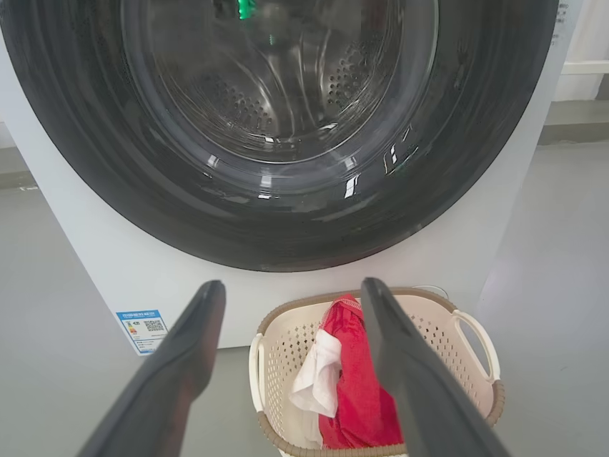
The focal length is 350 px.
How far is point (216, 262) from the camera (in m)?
0.459
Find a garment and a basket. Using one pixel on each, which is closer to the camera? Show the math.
Garment: pixel (312, 395), depth ≈ 44.2 cm
Basket: pixel (284, 338), depth ≈ 52.3 cm
Depths: 44.2 < 52.3
Closer: garment
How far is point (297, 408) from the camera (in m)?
0.476
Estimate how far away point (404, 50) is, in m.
0.351
